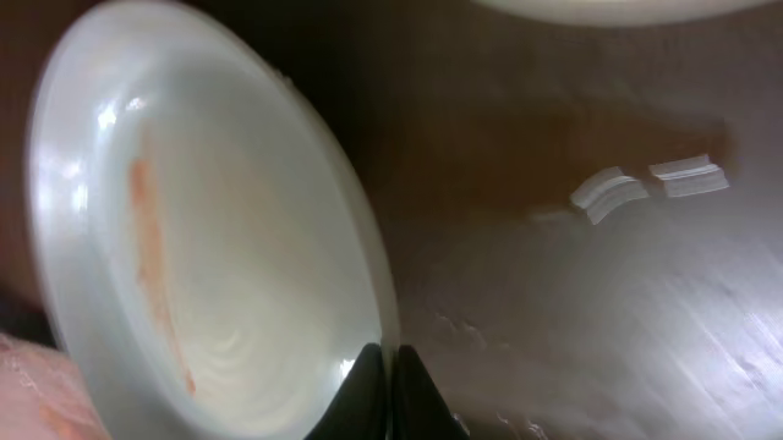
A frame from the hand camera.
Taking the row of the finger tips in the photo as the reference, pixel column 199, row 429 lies below it.
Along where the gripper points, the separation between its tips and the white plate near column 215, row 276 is 2.8 in.
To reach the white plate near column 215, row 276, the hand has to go left.
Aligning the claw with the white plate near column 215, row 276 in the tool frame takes 2.9 in left and 0.9 in down.
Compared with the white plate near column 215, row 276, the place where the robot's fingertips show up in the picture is lower.
